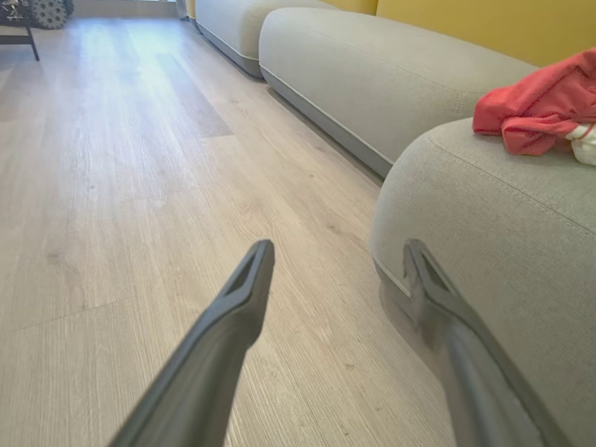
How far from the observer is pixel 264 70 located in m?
1.45

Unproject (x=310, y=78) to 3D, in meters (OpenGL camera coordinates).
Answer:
(0.040, 0.507, -1.119)

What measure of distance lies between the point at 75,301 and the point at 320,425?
46.1cm

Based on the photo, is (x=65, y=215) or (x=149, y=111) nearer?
(x=65, y=215)

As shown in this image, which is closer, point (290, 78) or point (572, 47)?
point (572, 47)

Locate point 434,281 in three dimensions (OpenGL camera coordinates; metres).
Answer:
(0.035, -0.015, -0.082)

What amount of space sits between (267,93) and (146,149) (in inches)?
27.39

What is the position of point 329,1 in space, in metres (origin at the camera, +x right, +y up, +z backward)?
(0.176, 1.298, -1.826)

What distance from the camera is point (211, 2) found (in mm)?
1941

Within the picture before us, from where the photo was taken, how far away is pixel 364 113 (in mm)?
888

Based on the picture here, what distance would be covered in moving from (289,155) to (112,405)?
30.90 inches

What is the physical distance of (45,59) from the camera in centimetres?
171.6

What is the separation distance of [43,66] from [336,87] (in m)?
1.50

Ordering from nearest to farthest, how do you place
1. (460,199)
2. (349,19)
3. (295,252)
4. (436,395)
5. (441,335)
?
(441,335) → (460,199) → (436,395) → (295,252) → (349,19)

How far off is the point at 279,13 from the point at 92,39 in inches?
55.79

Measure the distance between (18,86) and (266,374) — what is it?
5.249 feet

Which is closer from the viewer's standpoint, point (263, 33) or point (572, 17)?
point (572, 17)

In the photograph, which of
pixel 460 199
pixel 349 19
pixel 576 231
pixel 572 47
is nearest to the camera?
pixel 576 231

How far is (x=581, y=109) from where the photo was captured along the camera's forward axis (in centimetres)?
30.1

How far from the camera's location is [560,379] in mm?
295

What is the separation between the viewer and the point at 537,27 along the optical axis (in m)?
0.89

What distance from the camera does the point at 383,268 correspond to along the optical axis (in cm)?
52.5

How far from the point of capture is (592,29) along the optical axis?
2.489ft
